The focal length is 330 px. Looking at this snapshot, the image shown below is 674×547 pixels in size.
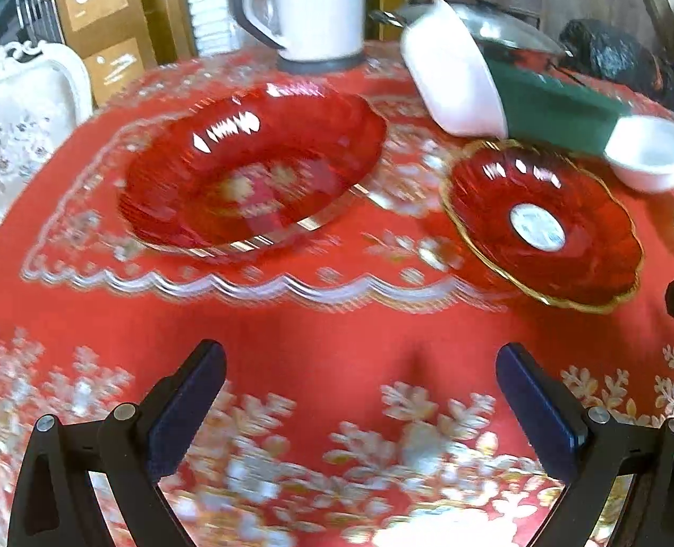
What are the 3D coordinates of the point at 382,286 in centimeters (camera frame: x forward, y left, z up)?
(19.1, -2.7, -0.8)

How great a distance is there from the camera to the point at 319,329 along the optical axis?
177 millimetres

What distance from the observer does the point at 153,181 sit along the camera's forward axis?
21.6 cm

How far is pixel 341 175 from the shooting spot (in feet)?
0.81

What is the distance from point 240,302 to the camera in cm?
19.0

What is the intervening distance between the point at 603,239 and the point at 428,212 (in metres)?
0.15

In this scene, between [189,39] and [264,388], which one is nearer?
[264,388]

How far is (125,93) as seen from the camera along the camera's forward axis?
0.47 metres

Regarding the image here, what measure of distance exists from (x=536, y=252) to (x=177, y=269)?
9.77 inches

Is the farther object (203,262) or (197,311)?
(203,262)

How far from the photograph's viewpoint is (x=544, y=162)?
0.734 ft

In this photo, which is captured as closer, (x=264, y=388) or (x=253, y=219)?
(x=264, y=388)

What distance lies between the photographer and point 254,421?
0.15 m

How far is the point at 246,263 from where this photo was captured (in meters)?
0.21

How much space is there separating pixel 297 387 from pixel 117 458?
4.42 inches

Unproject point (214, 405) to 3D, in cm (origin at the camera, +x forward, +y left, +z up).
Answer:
(15.4, 6.5, -6.9)

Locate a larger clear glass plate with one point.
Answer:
[254,164]

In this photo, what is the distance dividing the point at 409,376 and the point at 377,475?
0.175 ft
